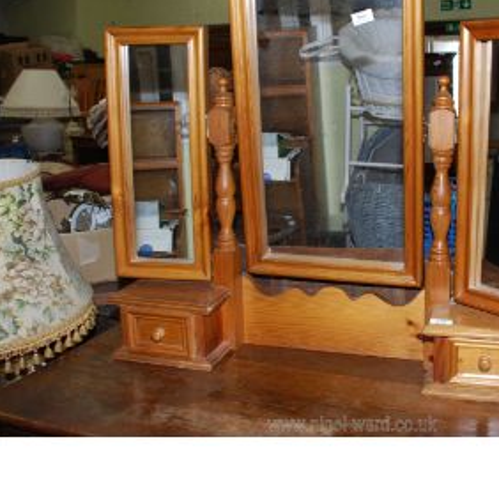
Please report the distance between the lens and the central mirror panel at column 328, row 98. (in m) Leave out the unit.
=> 1.8
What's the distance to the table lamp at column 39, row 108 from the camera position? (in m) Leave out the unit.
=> 3.7
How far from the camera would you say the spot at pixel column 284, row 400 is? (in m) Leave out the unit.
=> 1.6
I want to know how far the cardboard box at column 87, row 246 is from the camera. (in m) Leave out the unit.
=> 2.3
